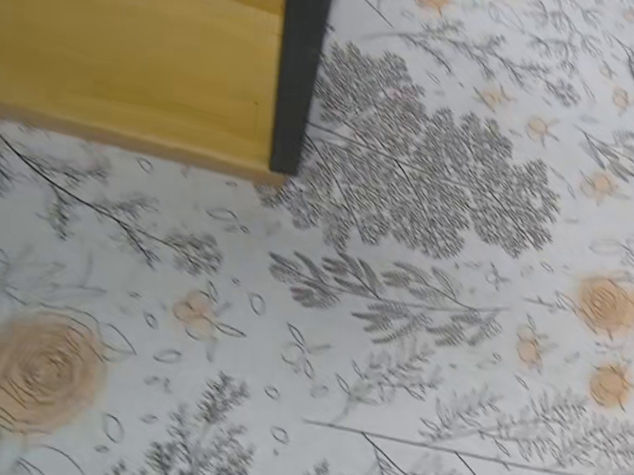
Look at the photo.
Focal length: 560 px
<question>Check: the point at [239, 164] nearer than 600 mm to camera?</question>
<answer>Yes</answer>
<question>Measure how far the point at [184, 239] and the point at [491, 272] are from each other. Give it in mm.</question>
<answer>About 137 mm</answer>
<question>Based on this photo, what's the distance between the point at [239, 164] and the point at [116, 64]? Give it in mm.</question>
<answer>About 62 mm</answer>
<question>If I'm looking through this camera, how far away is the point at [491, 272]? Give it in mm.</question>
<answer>About 264 mm</answer>
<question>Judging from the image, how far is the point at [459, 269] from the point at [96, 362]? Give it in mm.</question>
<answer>About 150 mm</answer>
